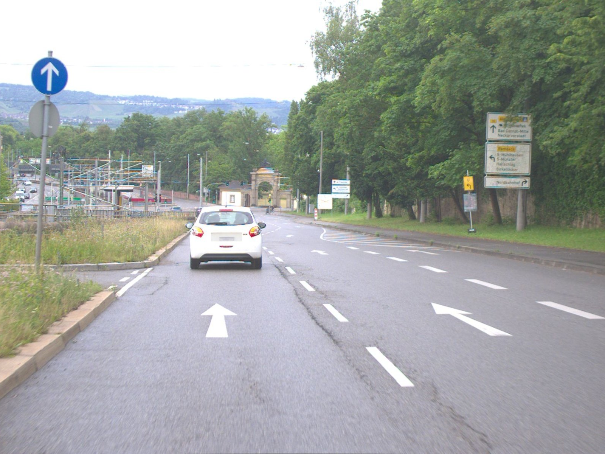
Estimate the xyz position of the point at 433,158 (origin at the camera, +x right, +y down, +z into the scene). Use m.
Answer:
(7.11, -3.70, 70.44)

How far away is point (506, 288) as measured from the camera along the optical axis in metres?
22.8

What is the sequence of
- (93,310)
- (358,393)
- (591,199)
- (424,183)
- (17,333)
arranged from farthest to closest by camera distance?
(424,183), (591,199), (93,310), (17,333), (358,393)

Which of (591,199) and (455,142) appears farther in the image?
(455,142)

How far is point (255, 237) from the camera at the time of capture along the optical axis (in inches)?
1143

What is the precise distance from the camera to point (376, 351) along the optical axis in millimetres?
13309

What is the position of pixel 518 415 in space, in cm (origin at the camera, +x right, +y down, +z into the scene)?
(156, 135, 934)

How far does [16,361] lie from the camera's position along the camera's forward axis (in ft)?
36.8

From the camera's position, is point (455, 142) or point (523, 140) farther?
point (455, 142)

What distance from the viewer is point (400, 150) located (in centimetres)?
7671

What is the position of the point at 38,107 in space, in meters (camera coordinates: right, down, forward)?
(-4.04, -1.81, 19.77)

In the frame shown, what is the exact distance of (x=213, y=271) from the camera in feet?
92.8

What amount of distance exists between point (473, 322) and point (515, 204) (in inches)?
2179

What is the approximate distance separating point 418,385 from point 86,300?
6.98m

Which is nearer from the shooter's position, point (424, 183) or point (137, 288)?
point (137, 288)

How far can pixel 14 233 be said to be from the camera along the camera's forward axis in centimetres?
2822

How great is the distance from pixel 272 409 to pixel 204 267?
66.2 feet

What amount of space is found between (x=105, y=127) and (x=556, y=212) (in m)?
44.6

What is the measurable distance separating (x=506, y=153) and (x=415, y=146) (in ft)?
61.8

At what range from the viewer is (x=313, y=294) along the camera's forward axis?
2170 cm

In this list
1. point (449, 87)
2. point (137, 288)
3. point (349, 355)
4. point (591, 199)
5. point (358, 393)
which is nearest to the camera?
point (358, 393)

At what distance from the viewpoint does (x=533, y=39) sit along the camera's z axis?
1997 inches

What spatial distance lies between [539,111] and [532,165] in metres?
5.32
